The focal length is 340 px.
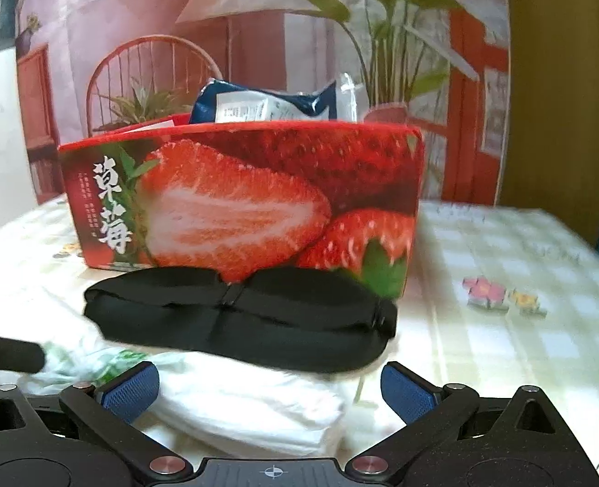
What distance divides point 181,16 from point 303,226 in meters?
0.607

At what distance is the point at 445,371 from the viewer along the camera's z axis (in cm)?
19.3

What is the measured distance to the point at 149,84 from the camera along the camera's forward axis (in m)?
0.649

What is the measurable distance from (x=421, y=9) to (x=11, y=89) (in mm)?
1225

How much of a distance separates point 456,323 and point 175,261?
0.236 metres

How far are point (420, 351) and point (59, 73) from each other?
1024 millimetres

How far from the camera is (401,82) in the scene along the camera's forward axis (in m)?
0.529

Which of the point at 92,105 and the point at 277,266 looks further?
the point at 92,105

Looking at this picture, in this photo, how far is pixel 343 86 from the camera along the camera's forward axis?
12.72 inches

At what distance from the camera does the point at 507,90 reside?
476 millimetres

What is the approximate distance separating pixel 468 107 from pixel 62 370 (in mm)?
635

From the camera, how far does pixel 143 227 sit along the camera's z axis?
27.6 centimetres

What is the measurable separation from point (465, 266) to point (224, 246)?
0.759 feet

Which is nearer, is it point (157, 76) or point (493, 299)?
point (493, 299)

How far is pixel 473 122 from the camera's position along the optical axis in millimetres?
520

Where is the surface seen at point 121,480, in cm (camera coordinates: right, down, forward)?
(-3.0, 4.0, 4.2)

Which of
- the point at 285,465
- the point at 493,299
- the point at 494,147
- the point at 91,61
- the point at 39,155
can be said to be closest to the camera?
the point at 285,465

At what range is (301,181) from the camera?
0.236 metres

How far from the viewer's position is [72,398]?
0.067m

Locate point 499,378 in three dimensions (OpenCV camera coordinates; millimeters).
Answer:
(132, 82, 183)

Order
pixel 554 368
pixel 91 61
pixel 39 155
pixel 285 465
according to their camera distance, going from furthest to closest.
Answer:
pixel 39 155
pixel 91 61
pixel 554 368
pixel 285 465

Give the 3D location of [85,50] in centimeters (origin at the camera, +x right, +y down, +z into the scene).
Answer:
(-51.5, -51.1, 64.2)

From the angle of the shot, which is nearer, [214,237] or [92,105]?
[214,237]
